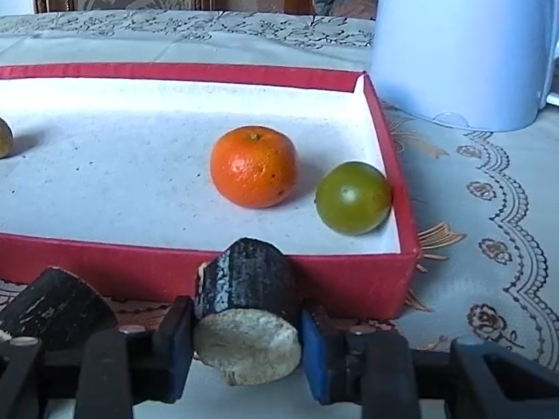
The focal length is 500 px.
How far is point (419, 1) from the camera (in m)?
0.331
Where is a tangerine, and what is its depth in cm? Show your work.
Pixel: (253, 160)
Edges: (209, 167), (296, 167)
Size in pixels = 296 - 209 = 87 px
True size ~ 4.2 cm
Distance = focal length * true size / size in pixels = 500 * 4.2 / 87 = 24.1 cm
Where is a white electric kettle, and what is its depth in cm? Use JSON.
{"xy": [471, 40], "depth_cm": 31.8}
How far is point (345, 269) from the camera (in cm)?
17.0
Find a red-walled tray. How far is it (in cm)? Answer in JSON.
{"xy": [104, 190], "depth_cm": 26.3}
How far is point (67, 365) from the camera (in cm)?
8.6
